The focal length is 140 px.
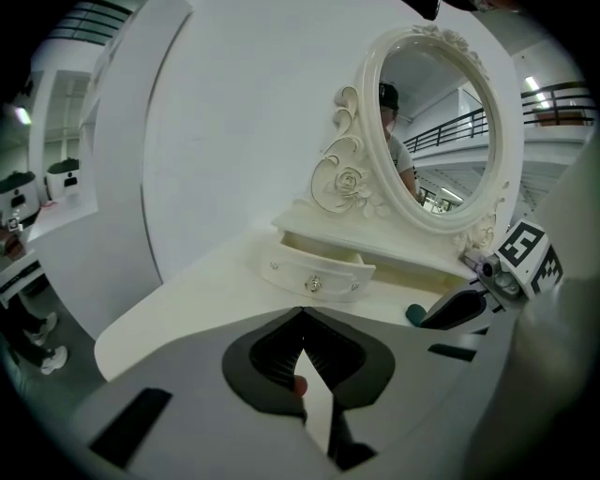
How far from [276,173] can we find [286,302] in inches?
12.64

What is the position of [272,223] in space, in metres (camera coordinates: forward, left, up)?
(0.251, 0.053, 0.028)

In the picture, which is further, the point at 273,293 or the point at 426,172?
the point at 426,172

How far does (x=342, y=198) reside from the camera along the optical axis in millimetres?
321

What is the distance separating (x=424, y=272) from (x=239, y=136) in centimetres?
67.4

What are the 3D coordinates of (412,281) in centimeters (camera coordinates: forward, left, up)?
(31.6, -29.6, -11.5)

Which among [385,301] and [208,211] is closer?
[385,301]

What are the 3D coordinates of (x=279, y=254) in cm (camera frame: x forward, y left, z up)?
(20.1, 3.2, -2.2)

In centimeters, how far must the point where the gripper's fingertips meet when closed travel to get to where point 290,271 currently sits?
9.7

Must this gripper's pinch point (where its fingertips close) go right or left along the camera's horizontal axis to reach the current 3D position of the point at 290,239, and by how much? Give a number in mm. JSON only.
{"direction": "left", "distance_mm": 30}

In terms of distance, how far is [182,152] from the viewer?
1.227 ft

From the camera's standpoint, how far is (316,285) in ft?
0.63

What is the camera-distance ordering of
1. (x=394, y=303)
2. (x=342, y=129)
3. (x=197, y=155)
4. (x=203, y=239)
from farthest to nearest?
(x=203, y=239)
(x=197, y=155)
(x=342, y=129)
(x=394, y=303)

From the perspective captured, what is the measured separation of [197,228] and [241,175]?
0.29m

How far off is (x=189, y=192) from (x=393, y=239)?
675 mm

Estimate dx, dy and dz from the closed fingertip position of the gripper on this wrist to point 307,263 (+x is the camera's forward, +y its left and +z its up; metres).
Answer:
(0.084, -0.001, 0.019)

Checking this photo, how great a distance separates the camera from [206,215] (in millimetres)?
447

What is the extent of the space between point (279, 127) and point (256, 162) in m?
0.11

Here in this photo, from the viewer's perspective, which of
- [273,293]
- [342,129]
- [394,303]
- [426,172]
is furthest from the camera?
[426,172]

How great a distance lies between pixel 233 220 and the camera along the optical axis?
43.5 centimetres

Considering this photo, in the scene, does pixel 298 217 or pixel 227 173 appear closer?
pixel 298 217

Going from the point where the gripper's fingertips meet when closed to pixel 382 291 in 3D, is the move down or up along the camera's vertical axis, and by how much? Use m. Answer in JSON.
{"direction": "down", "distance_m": 0.056}

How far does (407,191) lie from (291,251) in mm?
308

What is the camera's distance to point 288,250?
0.644 ft

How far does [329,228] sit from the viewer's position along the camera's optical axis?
0.28m

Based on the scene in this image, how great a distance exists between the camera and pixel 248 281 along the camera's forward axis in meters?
0.22

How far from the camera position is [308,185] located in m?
0.33
